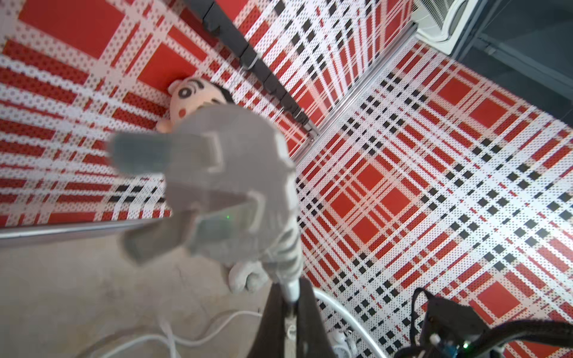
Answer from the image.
Of the point at (312, 243) and the point at (510, 326), the one in front from the camera's view is the point at (510, 326).
The estimated depth of the point at (423, 275) from the camera is 64.9 centimeters.
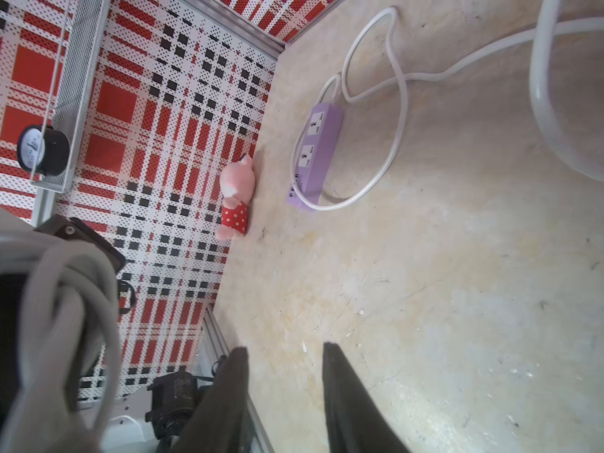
Of the point at (418, 305) and the purple power strip at (318, 153), the one in front from the camera's view is the point at (418, 305).
The estimated depth of the point at (162, 100) from the camera is 61.4 centimeters.
